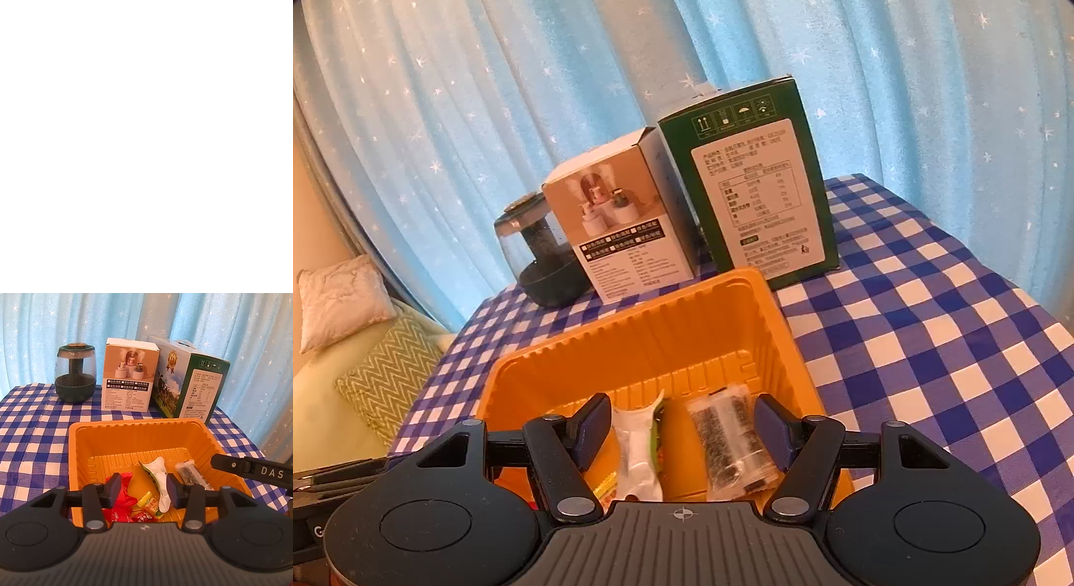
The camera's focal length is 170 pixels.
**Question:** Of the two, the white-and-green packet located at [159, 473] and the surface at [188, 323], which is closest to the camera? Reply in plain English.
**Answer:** The white-and-green packet located at [159, 473] is the nearer one.

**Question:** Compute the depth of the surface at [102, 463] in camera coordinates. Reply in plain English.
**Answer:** Around 31.0cm.

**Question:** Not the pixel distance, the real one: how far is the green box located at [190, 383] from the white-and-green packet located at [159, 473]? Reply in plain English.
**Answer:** Just about 21.9cm.

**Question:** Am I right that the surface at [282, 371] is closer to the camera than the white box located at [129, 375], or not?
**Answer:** No

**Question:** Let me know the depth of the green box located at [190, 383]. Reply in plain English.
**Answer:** Depth: 36.5cm.

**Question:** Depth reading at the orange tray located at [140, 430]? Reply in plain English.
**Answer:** Depth: 32.2cm.

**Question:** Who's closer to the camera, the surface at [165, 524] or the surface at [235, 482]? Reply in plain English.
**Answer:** The surface at [165, 524] sits closer.

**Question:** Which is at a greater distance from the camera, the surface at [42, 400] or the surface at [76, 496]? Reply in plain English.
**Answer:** The farther one is the surface at [42, 400].

